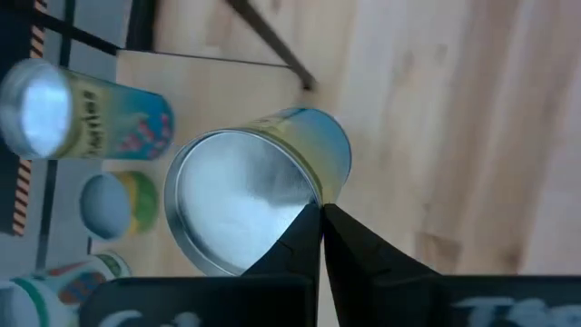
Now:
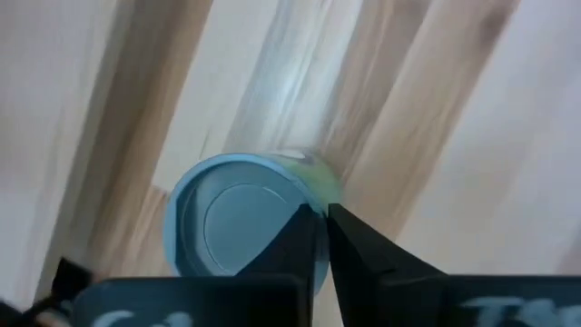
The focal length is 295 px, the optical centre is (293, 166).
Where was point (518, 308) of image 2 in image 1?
on the gripper
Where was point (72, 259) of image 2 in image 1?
out of view
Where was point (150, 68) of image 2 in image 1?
hidden
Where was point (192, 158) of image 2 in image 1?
out of view
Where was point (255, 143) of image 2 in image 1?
out of view
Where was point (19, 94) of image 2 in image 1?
out of view
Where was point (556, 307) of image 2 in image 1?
on the gripper
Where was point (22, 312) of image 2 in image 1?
out of view
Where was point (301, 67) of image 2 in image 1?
hidden
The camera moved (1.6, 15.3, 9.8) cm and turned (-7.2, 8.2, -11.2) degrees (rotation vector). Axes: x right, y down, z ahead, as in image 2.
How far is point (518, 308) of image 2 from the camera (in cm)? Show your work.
In image 1: it moves with the camera, so can't triangulate
Depth ≈ 3.6 cm
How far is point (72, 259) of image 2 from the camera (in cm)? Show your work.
In image 1: out of view, so can't triangulate
Depth ≈ 23.5 cm
